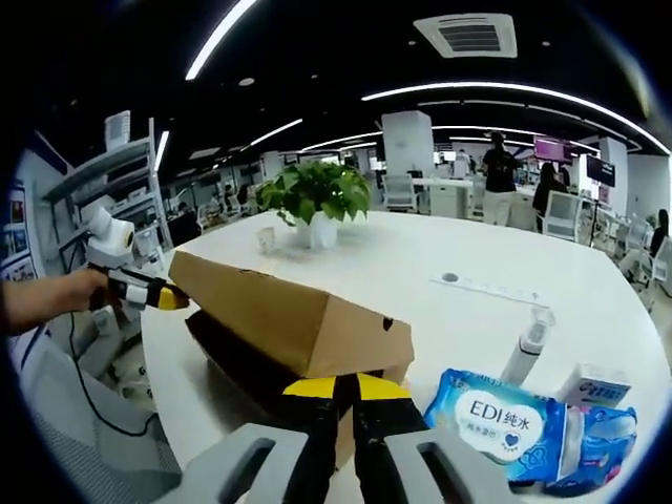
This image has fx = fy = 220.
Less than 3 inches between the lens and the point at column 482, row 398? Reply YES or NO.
NO
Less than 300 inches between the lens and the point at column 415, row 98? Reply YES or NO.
YES
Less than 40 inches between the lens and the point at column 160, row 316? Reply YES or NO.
YES
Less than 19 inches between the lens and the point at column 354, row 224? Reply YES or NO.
NO
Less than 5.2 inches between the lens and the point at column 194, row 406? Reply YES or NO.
NO
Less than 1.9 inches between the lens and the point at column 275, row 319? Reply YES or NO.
NO
